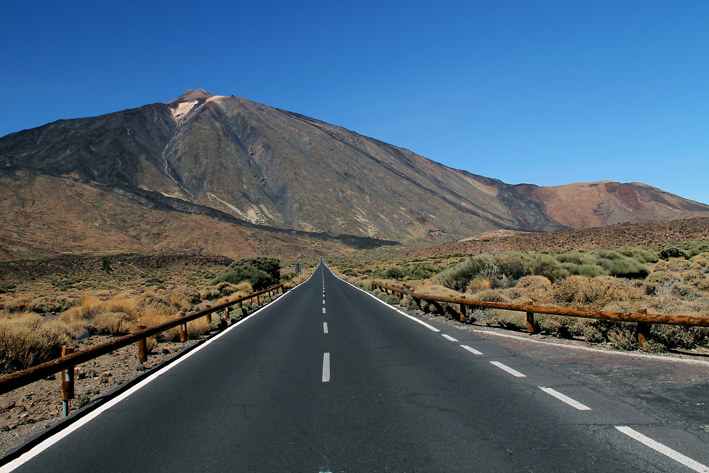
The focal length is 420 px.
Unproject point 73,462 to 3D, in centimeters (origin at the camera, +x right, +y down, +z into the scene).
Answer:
(-272, 219, 409)

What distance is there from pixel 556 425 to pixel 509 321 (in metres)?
7.18

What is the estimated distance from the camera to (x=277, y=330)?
12.5 m

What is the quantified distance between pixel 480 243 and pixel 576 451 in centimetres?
5513

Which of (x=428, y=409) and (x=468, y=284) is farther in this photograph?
(x=468, y=284)

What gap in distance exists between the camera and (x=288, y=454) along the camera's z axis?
410 centimetres

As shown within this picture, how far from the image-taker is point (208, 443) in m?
4.48

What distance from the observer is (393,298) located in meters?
20.9

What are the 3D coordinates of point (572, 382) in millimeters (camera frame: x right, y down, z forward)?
(3208, 2149, 6203)

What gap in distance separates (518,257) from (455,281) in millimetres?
3275

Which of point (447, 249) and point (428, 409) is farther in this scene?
point (447, 249)

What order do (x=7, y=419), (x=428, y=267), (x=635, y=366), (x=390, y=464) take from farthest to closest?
(x=428, y=267) → (x=635, y=366) → (x=7, y=419) → (x=390, y=464)

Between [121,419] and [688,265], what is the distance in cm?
2677

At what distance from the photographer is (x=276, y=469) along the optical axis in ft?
12.5

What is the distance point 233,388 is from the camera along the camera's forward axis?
6465 millimetres

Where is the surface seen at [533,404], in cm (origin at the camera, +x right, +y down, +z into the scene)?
(226, 211, 532)

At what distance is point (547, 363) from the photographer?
7.48m

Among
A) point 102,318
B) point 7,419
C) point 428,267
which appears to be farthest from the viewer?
point 428,267

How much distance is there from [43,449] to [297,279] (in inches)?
1701

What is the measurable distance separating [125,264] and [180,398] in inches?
2414

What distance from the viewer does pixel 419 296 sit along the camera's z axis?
53.3 ft

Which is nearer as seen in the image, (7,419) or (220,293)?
(7,419)

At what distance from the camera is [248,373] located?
745 centimetres
